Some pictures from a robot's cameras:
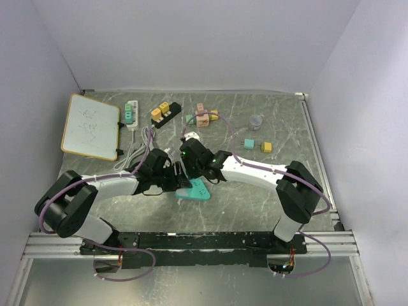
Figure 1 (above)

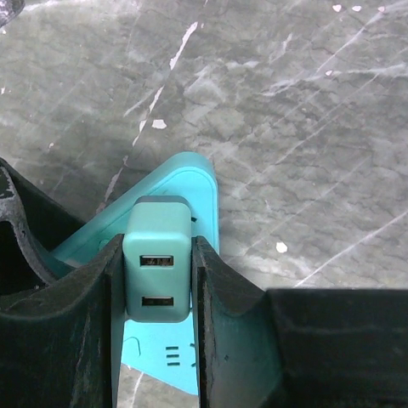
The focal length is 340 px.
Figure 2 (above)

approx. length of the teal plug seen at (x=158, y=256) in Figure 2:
53 mm.
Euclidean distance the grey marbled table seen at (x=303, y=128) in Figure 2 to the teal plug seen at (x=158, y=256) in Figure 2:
132 mm.
